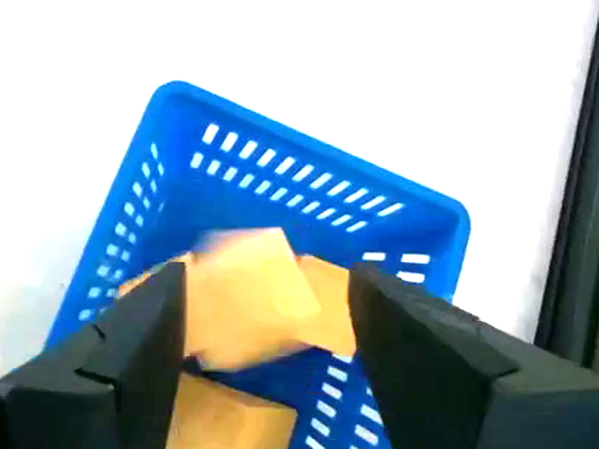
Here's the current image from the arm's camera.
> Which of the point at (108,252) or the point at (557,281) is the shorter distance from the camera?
point at (108,252)
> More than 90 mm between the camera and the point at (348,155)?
Yep
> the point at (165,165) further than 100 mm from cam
Yep
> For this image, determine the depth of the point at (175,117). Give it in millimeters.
148
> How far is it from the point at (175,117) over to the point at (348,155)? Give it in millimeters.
56
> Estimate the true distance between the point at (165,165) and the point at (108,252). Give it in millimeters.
42
